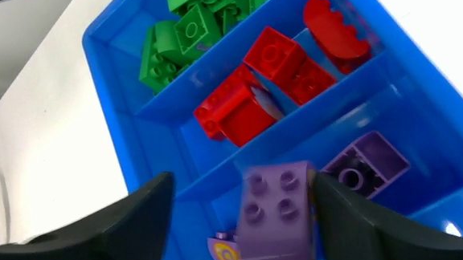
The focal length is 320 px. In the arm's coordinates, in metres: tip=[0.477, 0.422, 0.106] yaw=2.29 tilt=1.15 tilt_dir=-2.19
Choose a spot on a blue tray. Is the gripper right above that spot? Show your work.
Blue tray: pixel (397, 96)
Spot straight below the gripper: (254, 182)
Gap right in the image ≈ 0.070 m
Gap up in the image ≈ 0.063 m
Image right, in the arm's axes = (cos(yaw), sin(yaw)) = (cos(2.29), sin(2.29)) = (-0.659, 0.752)
Image up, in the arm's axes = (-sin(yaw), cos(yaw)) = (-0.752, -0.659)
Move = gap right × image right + gap up × image up = 0.070 × (-0.659, 0.752) + 0.063 × (-0.752, -0.659) = (-0.094, 0.011) m
New position = tip + move = (0.477, 0.422) + (-0.094, 0.011) = (0.383, 0.433) m
Distance to move = √((-0.094)² + 0.011²) = 0.095 m
Lined up (within 0.02 m)? 0.095 ≥ 0.02, so no
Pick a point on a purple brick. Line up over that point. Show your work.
Purple brick: pixel (276, 235)
Spot straight below the gripper: (254, 182)
Gap right in the image ≈ 0.015 m
Gap up in the image ≈ -0.025 m
Image right, in the arm's axes = (cos(yaw), sin(yaw)) = (cos(2.29), sin(2.29)) = (-0.659, 0.752)
Image up, in the arm's axes = (-sin(yaw), cos(yaw)) = (-0.752, -0.659)
Move = gap right × image right + gap up × image up = 0.015 × (-0.659, 0.752) + (-0.025) × (-0.752, -0.659) = (0.009, 0.028) m
New position = tip + move = (0.477, 0.422) + (0.009, 0.028) = (0.486, 0.450) m
Distance to move = √(0.009² + 0.028²) = 0.029 m
Lined up to begin with (within 0.02 m)? 0.029 ≥ 0.02, so no
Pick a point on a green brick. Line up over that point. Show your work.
Green brick: pixel (197, 30)
Spot straight below the gripper: (254, 182)
Gap right in the image ≈ -0.069 m
Gap up in the image ≈ 0.129 m
Image right, in the arm's axes = (cos(yaw), sin(yaw)) = (cos(2.29), sin(2.29)) = (-0.659, 0.752)
Image up, in the arm's axes = (-sin(yaw), cos(yaw)) = (-0.752, -0.659)
Move = gap right × image right + gap up × image up = -0.069 × (-0.659, 0.752) + 0.129 × (-0.752, -0.659) = (-0.052, -0.137) m
New position = tip + move = (0.477, 0.422) + (-0.052, -0.137) = (0.425, 0.285) m
Distance to move = √((-0.052)² + (-0.137)²) = 0.147 m
Lined up to begin with (within 0.02 m)? 0.147 ≥ 0.02, so no
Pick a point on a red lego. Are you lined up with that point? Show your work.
Red lego: pixel (336, 38)
Spot straight below the gripper: (254, 182)
Gap right in the image ≈ 0.036 m
Gap up in the image ≈ 0.102 m
Image right, in the arm's axes = (cos(yaw), sin(yaw)) = (cos(2.29), sin(2.29)) = (-0.659, 0.752)
Image up, in the arm's axes = (-sin(yaw), cos(yaw)) = (-0.752, -0.659)
Move = gap right × image right + gap up × image up = 0.036 × (-0.659, 0.752) + 0.102 × (-0.752, -0.659) = (-0.100, -0.040) m
New position = tip + move = (0.477, 0.422) + (-0.100, -0.040) = (0.377, 0.382) m
Distance to move = √((-0.100)² + (-0.040)²) = 0.108 m
Lined up (within 0.02 m)? 0.108 ≥ 0.02, so no
